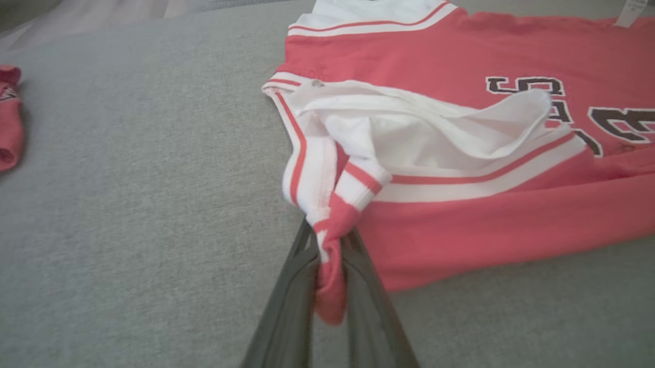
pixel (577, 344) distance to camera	4.2 inches
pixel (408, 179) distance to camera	4.6 inches
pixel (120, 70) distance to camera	8.4 inches
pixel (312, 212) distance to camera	3.5 inches
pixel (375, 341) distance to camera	2.2 inches
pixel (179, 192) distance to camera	5.5 inches
